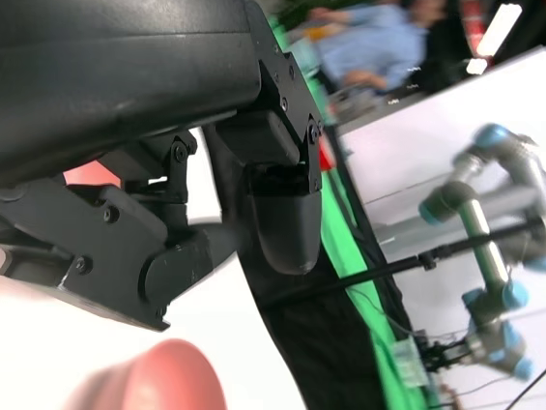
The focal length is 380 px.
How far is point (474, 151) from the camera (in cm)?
174.7
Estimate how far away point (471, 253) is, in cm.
192.8
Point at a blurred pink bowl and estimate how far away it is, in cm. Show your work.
Position in the image: (152, 392)
Edge pixels: (81, 384), (220, 384)
Apparent size = 220 - 81 = 139 px
Physical size ≈ 10.2 cm
Depth = focal length × physical size / apparent size = 380 × 10.2 / 139 = 27.9 cm
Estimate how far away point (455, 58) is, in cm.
399.3
